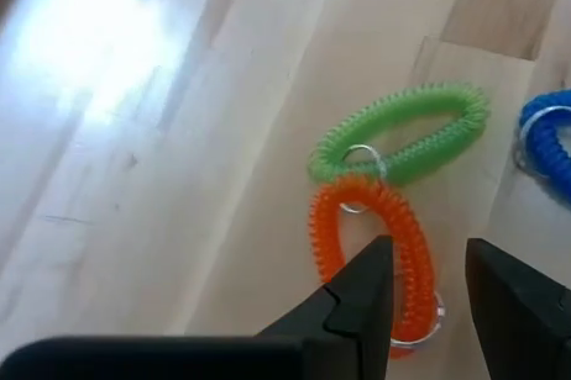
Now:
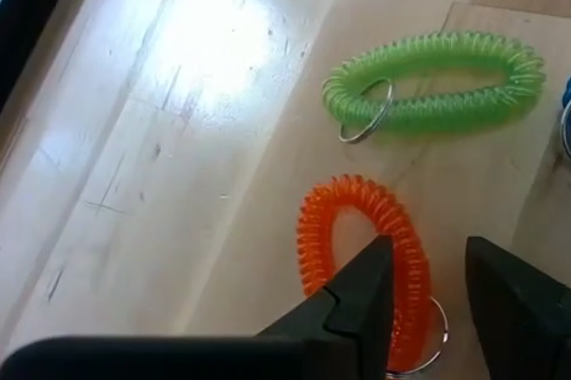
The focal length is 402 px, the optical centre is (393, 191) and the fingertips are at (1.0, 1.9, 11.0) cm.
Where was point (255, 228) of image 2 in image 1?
[255, 229]
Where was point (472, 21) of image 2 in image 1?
[442, 55]
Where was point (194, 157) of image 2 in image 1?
[177, 166]
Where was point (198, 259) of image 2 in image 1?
[193, 261]
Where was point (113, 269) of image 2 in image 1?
[89, 276]
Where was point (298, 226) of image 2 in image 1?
[310, 223]
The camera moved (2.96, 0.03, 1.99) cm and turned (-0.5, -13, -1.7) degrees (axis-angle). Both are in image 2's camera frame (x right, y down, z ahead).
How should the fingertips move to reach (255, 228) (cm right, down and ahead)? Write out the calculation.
Match in image 1: (255, 229)
Lens distortion: small
Without the rotation = (255, 229) rotated by (0.5, 13, 1.7) degrees = (350, 221)
Parallax in x = 350 - 255 = 95 px
Pixels from centre = 350 - 393 = -43 px
Depth = (focal length * move right - pixels from centre * move ahead) / parallax = (402 * 2.96 - (-43) * 1.99) / 95 = (1189.92 - (-85.57)) / 95 = 1275.49 / 95 = 13.4 cm
Right of the camera = (x - centre x) * depth / focal length = (255 - 393) * 13.4 / 402 = -4.6 cm
Down from the camera = (y - centre y) * depth / focal length = (228 - 191) * 13.4 / 402 = 1.2 cm
Offset = (right, down, depth) - fingertips = (-4.6, 1.2, 13.4) - (1.0, 1.9, 11.0) = (-5.6, -0.7, 2.4) cm
Between the fingers? no
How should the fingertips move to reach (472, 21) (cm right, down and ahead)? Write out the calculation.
Match in image 1: (442, 55)
Lens distortion: small
Without the rotation = (442, 55) rotated by (0.5, 13, 1.7) degrees = (544, 46)
Parallax in x = 544 - 472 = 72 px
Pixels from centre = 544 - 393 = 151 px
Depth = (focal length * move right - pixels from centre * move ahead) / parallax = (402 * 2.96 - 151 * 1.99) / 72 = (1189.92 - 300.49) / 72 = 889.43 / 72 = 12.4 cm
Right of the camera = (x - centre x) * depth / focal length = (472 - 393) * 12.4 / 402 = 2.4 cm
Down from the camera = (y - centre y) * depth / focal length = (21 - 191) * 12.4 / 402 = -5.2 cm
Offset = (right, down, depth) - fingertips = (2.4, -5.2, 12.4) - (1.0, 1.9, 11.0) = (1.4, -7.1, 1.4) cm
Between the fingers? no
